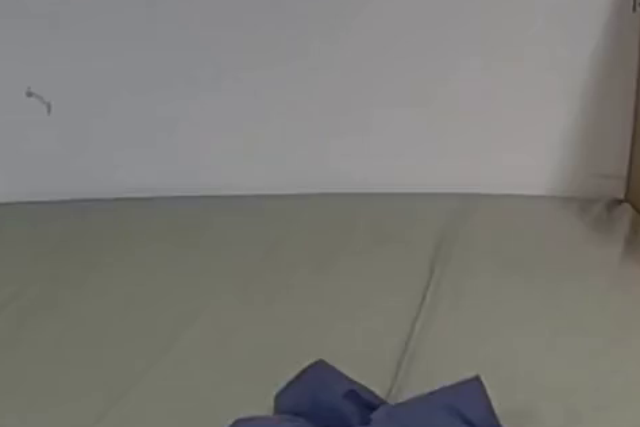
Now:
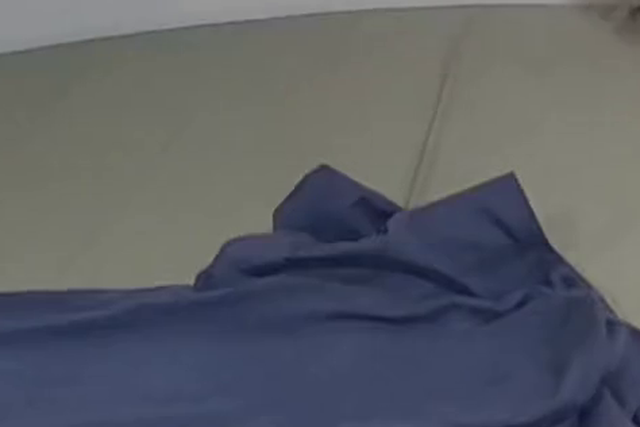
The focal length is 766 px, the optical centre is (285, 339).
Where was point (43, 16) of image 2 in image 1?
[72, 171]
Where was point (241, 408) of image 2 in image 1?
out of view
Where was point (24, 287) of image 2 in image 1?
out of view
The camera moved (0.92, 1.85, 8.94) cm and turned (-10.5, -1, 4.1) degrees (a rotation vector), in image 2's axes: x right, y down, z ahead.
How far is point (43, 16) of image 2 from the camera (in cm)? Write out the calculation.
In image 1: (72, 171)
Lens distortion: too large to triangulate
Depth ≈ 103.0 cm
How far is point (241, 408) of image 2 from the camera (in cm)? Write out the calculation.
In image 1: out of view, so can't triangulate
Depth ≈ 38.3 cm
